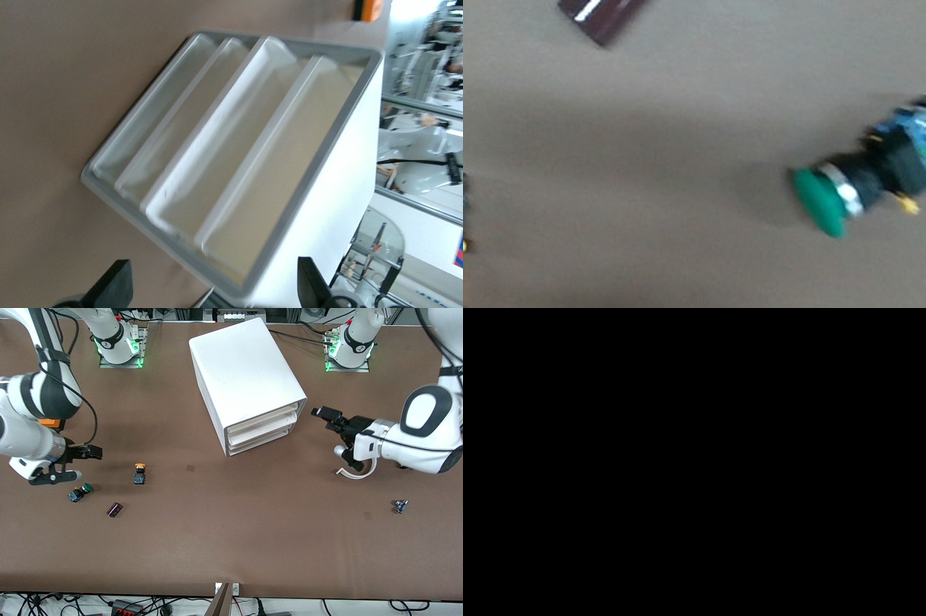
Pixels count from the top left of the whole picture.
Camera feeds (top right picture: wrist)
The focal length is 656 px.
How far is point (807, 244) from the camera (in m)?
0.341
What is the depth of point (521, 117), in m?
0.326
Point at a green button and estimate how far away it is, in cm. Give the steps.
Location: (879, 168)
Opposite edges: (865, 130), (913, 211)
Size in the image = sqrt((913 - 865)^2 + (211 - 130)^2) = 94 px
Physical size: about 4.5 cm
Distance from the camera = focal length * physical size / size in the image = 656 * 4.5 / 94 = 31.4 cm
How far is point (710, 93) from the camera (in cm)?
31.9
